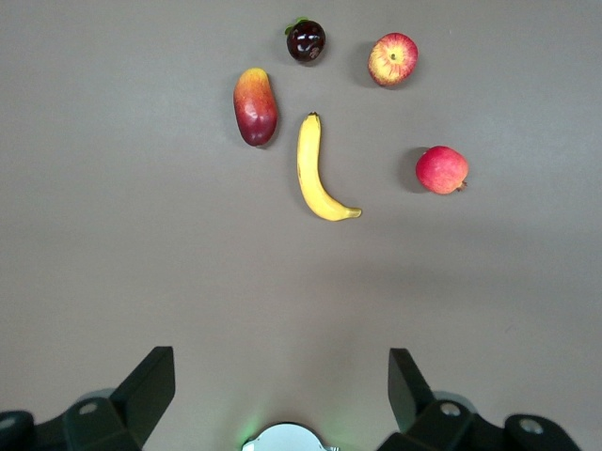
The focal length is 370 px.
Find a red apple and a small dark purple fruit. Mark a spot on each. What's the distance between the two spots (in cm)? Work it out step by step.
Red apple: at (393, 55), depth ≈ 54.1 cm
Small dark purple fruit: at (306, 39), depth ≈ 55.5 cm
Difference across the image ≈ 13.4 cm
Depth difference = 55.5 - 54.1 = 1.4 cm
Total distance = sqrt(difference across the image^2 + depth difference^2) = sqrt(13.4^2 + 1.4^2) = 13.5 cm
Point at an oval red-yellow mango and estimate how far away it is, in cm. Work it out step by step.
Position in the image: (256, 108)
Opposite edges: (245, 70), (264, 143)
Span in pixels = sqrt((264 - 245)^2 + (143 - 70)^2) = 75 px
Physical span ≈ 11.7 cm
Depth = focal length * physical span / span in pixels = 370 * 11.7 / 75 = 57.7 cm
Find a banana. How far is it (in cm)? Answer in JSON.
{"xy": [326, 207], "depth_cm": 62.3}
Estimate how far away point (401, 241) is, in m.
0.66
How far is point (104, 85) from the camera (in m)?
0.63
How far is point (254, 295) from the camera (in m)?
0.69
